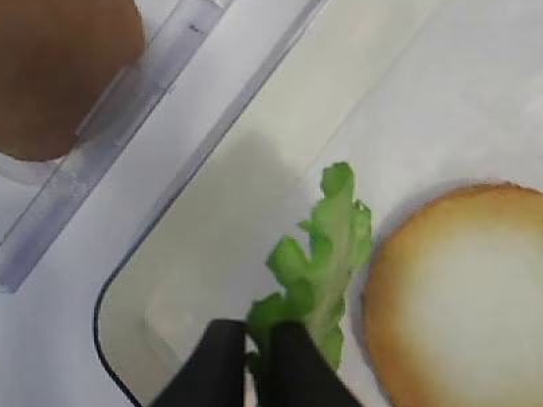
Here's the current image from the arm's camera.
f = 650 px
The camera is separated from the point at (x=472, y=187) by 25.0 cm.
The nearer to the camera, of the point at (x=315, y=398) and the point at (x=125, y=364), is the point at (x=315, y=398).
Relative to the camera, the point at (x=356, y=293) sits at a depth of 26.9 cm.
The point at (x=378, y=18) lies at roughly 28.1 cm from the camera.
The point at (x=20, y=370) lies at roughly 33.7 cm from the camera.
The point at (x=213, y=12) lies at roughly 31.7 cm from the camera.
